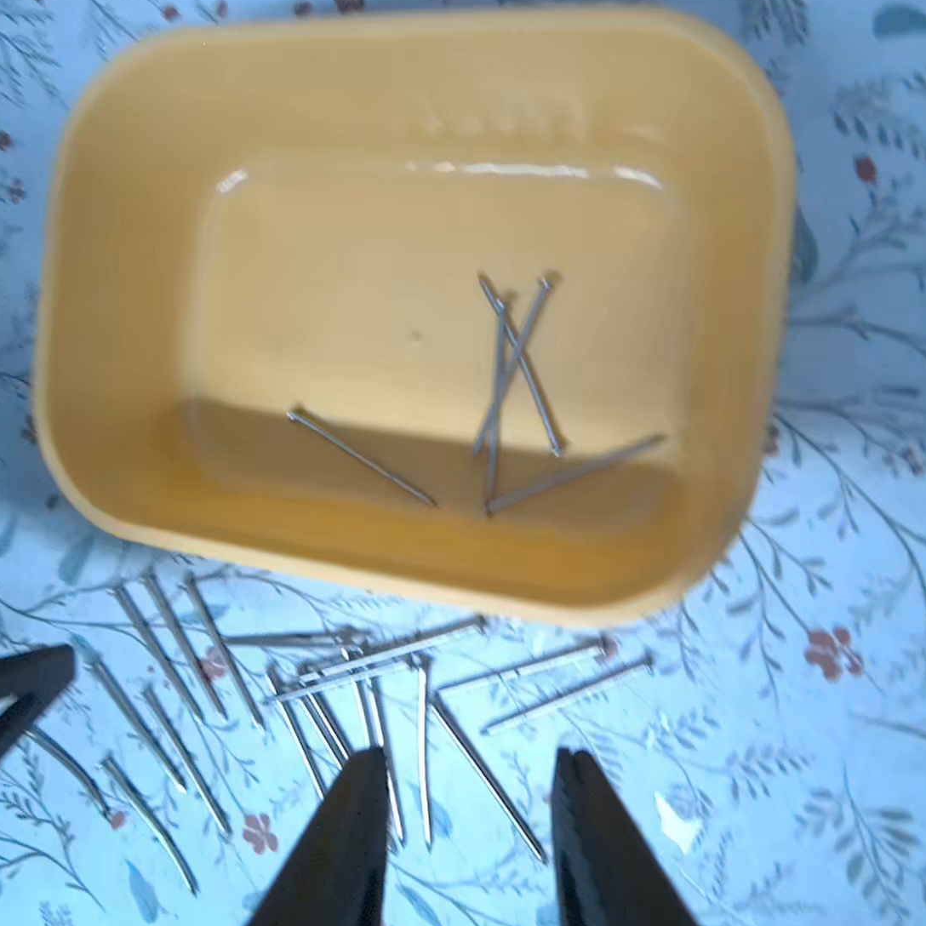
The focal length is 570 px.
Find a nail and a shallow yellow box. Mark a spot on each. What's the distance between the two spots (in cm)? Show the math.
Nail: pixel (299, 415), depth ≈ 25.3 cm
Shallow yellow box: pixel (305, 171), depth ≈ 25.5 cm
Difference across the image ≈ 10.2 cm
Depth difference = 25.5 − 25.3 = 0.2 cm
Total distance = √(difference across the image² + depth difference²) = √(10.2² + 0.2²) = 10.2 cm
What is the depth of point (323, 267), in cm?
25.3
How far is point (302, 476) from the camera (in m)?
0.26
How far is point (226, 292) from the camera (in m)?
0.26
